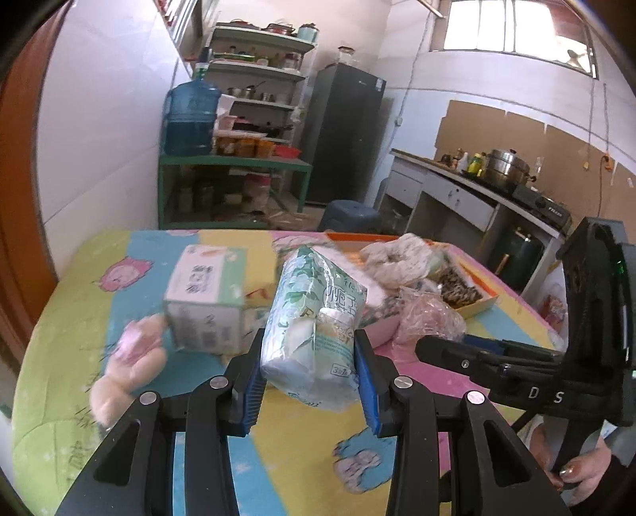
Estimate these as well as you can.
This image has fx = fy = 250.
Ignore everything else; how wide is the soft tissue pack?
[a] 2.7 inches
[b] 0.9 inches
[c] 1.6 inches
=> c
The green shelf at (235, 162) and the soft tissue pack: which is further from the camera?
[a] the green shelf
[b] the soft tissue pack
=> a
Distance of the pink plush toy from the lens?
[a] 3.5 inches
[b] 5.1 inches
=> b
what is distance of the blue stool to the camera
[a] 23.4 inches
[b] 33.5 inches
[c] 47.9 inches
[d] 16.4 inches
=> c
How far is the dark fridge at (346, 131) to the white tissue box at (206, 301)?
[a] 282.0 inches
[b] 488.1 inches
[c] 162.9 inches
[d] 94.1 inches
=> d
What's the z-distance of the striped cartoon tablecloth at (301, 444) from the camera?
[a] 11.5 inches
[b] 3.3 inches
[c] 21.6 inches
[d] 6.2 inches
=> d
